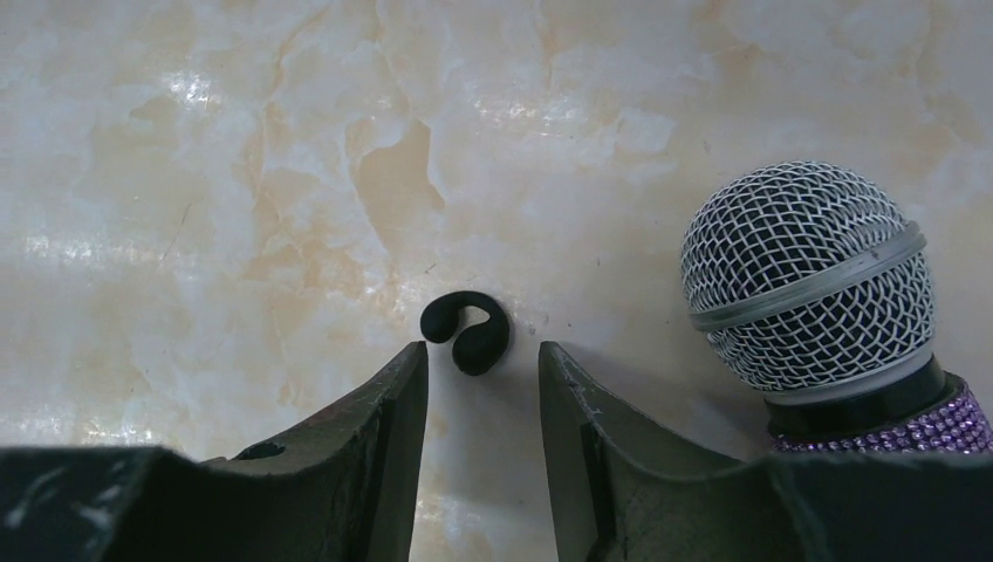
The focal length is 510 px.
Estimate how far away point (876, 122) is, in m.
0.143
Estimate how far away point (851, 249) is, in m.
0.097
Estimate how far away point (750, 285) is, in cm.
10.5
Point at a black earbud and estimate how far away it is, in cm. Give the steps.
Pixel: (480, 344)
Edge pixels: (439, 299), (500, 356)
Size in the image = sqrt((500 - 439)^2 + (356 - 299)^2) = 83 px
Physical size ≈ 2.6 cm
Distance = focal length * physical size / size in the image = 510 * 2.6 / 83 = 16.0 cm
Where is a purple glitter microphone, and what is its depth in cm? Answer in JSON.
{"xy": [808, 274], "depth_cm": 9.8}
